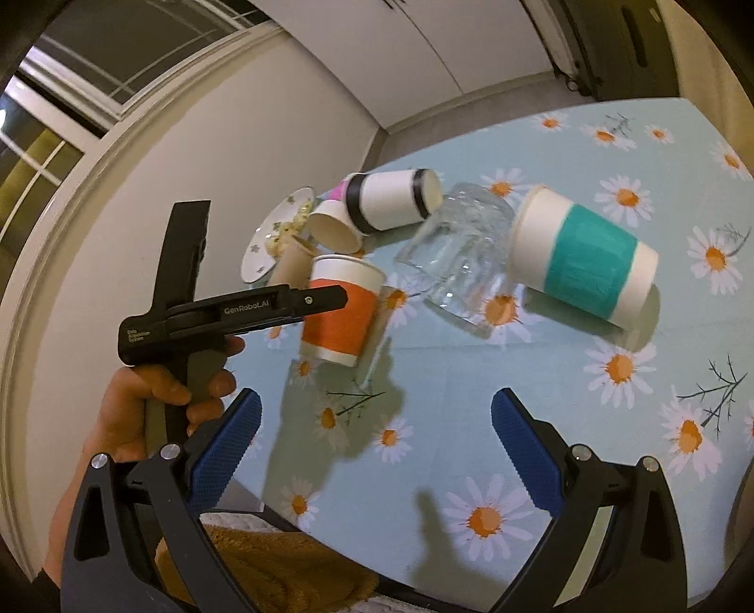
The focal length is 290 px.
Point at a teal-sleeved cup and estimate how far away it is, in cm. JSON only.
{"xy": [569, 254], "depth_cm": 13.1}
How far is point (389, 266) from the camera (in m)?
0.31
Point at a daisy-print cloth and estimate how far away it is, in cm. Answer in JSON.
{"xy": [396, 471], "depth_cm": 20.1}
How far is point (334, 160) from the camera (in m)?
1.13
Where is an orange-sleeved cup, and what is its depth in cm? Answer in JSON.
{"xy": [333, 335], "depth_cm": 24.2}
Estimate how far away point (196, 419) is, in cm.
16.4
